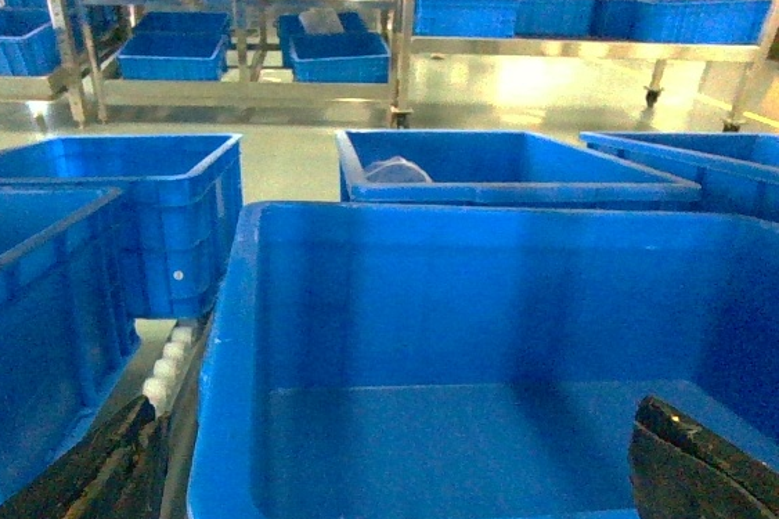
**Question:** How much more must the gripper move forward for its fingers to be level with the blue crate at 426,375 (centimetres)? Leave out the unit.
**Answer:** 30.5

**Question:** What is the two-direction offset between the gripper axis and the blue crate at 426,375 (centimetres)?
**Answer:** right by 6.0 / down by 23.5

